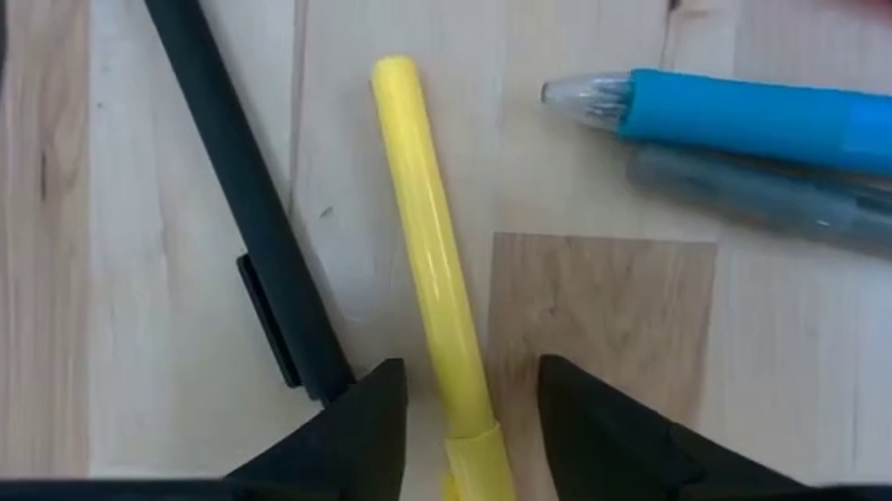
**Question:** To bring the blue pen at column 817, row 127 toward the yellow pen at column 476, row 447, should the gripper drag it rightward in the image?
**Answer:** no

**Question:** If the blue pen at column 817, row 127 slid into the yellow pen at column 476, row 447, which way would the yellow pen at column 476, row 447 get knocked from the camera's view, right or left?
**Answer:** left

